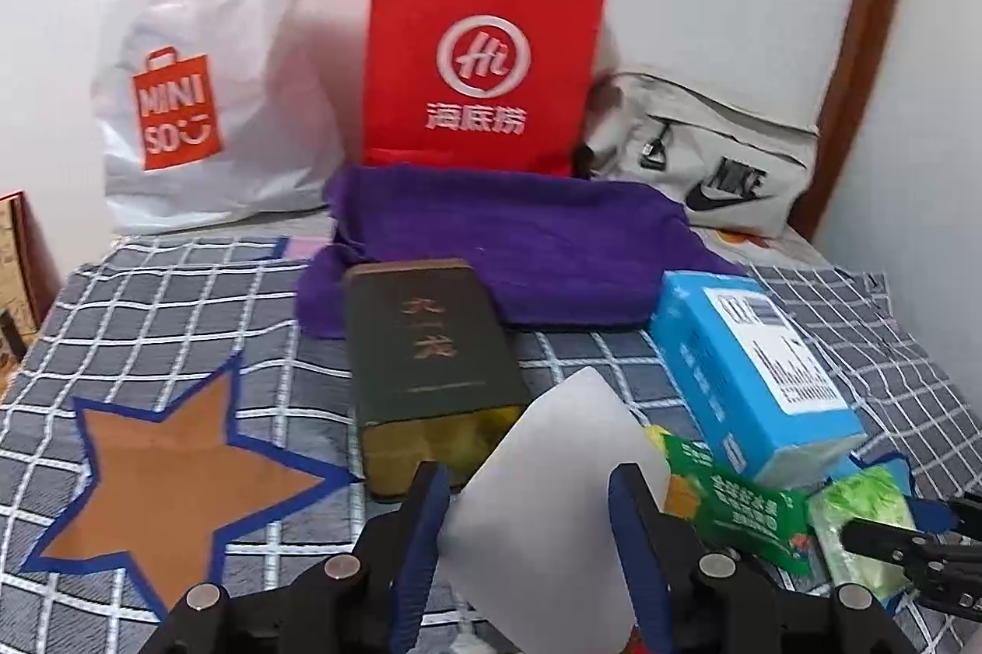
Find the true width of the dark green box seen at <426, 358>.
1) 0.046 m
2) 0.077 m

2)

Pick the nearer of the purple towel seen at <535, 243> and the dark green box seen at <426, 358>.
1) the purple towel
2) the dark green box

2)

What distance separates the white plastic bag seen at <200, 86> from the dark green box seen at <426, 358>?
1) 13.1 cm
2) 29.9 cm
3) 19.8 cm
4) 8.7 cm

2)

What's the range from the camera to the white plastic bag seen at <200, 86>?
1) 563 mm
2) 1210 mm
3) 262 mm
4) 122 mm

3)

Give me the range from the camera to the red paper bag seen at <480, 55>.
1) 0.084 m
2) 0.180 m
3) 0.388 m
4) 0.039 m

3)

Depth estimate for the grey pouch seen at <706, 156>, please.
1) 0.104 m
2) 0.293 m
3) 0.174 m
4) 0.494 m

4)

